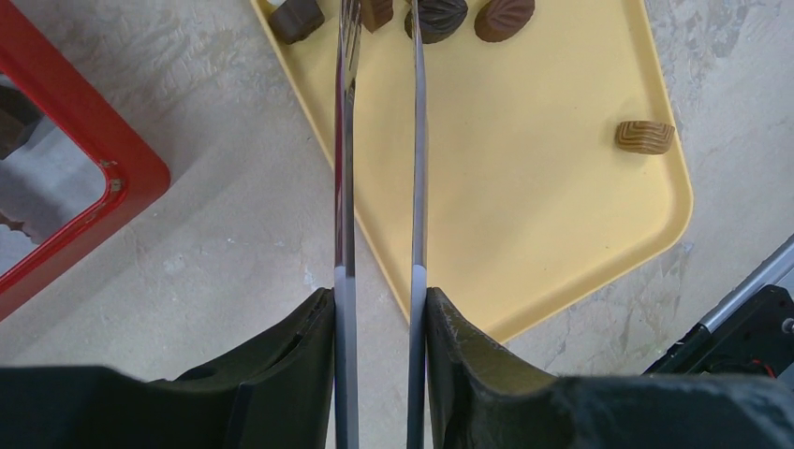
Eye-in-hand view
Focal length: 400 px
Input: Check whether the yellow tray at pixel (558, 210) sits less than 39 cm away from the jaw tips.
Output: yes
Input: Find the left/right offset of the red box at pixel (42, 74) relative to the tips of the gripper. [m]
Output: left by 0.140 m
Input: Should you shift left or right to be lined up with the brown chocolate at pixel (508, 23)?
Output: right
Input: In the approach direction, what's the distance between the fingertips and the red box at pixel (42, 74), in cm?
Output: 7.6 cm
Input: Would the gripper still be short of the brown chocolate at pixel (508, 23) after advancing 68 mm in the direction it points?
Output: yes
